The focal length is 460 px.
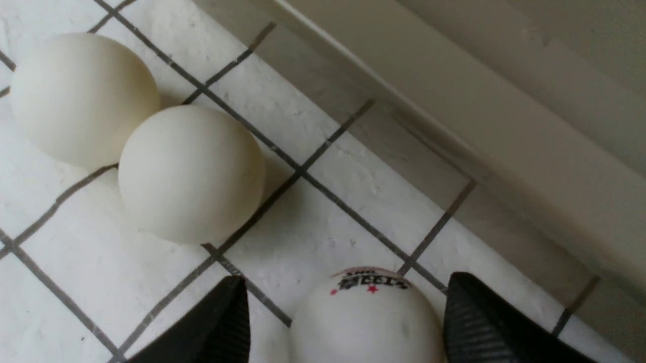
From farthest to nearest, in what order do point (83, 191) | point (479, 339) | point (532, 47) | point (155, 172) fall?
point (532, 47)
point (83, 191)
point (155, 172)
point (479, 339)

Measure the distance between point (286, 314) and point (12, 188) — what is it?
9.7cm

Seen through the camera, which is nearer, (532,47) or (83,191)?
(83,191)

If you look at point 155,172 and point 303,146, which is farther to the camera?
point 303,146

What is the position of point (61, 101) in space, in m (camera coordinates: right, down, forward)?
(-0.075, -0.024, 0.127)

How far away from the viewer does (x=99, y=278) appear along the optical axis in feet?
0.46

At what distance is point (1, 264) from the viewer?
13.9 cm

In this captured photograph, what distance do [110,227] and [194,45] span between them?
0.07m

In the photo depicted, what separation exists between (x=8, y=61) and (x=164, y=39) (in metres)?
0.06

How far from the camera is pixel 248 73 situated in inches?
6.70

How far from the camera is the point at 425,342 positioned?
0.360 ft

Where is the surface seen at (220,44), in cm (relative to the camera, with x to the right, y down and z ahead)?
(-4.2, -5.5, 17.3)

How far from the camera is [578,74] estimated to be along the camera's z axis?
0.598ft

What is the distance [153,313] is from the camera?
0.450 ft

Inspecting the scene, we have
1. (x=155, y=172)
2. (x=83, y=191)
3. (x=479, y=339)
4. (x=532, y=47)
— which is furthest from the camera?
(x=532, y=47)

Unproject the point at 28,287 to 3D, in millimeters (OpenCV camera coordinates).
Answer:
(-91, 29, 137)

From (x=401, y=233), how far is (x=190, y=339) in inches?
3.34

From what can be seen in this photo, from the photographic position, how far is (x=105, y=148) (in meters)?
0.14

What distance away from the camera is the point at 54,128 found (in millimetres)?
130

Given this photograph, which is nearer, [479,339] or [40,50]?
[479,339]

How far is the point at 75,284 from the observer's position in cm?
13.8

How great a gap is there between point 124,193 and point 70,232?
0.110 ft

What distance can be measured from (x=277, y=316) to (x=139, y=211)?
0.05 metres
